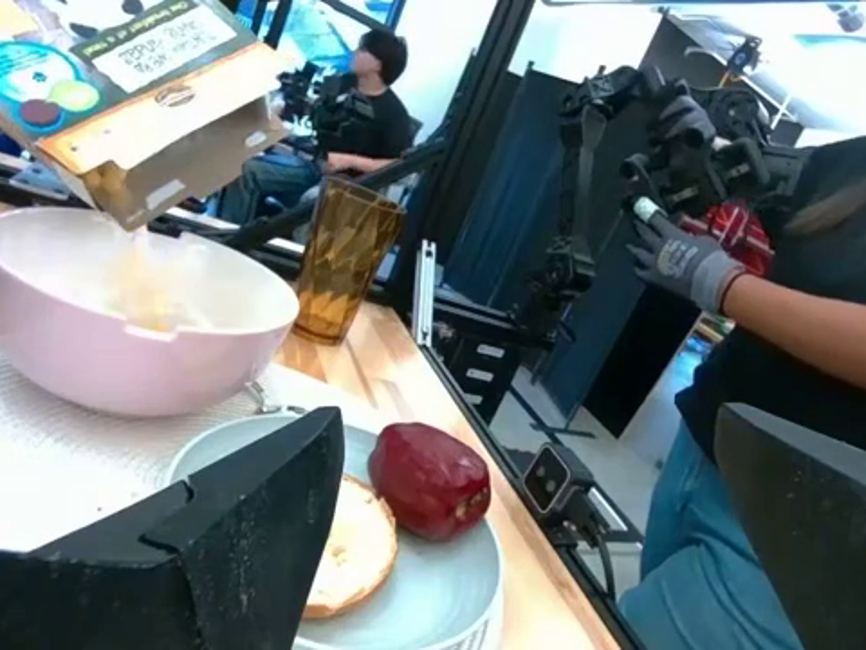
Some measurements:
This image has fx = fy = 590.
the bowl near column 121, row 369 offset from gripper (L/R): 20 centimeters left
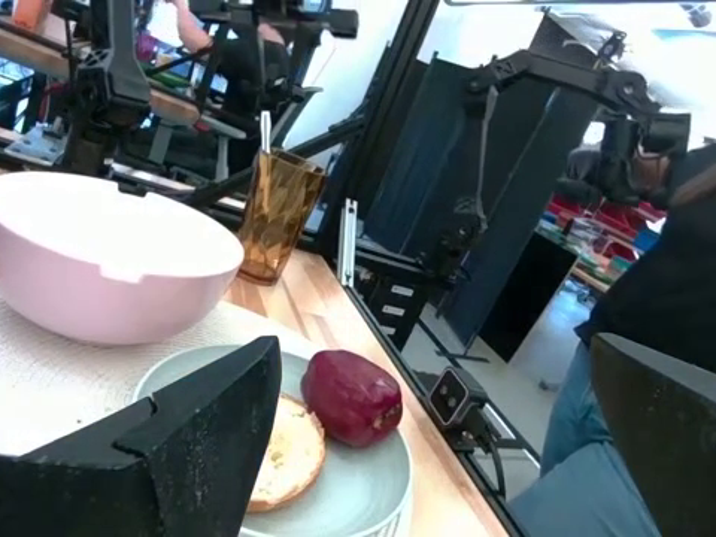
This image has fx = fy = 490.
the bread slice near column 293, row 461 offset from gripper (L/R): 7 centimeters left
